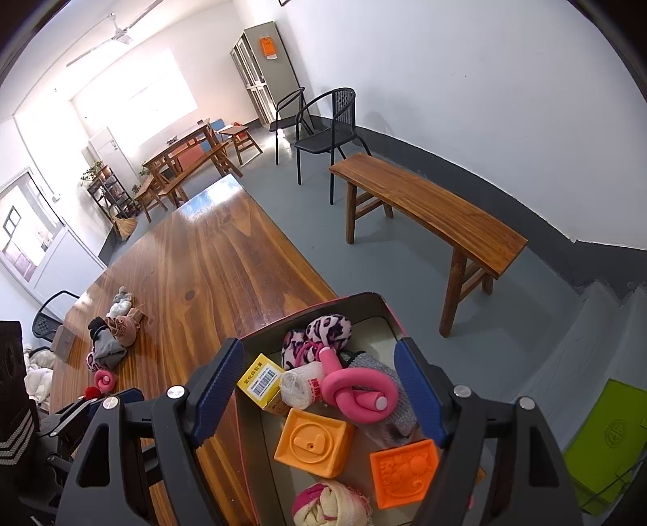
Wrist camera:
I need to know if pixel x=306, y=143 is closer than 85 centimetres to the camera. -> no
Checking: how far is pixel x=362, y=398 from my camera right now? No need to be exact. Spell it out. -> eighteen centimetres
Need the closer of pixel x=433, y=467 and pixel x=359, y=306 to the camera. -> pixel x=433, y=467
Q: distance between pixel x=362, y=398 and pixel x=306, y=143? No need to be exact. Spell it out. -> one hundred ninety-one centimetres
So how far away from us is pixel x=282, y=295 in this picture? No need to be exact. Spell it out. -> thirty-six centimetres
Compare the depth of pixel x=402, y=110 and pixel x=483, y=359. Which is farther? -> pixel x=402, y=110
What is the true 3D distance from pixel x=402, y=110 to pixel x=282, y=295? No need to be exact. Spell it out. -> one hundred seventy-three centimetres
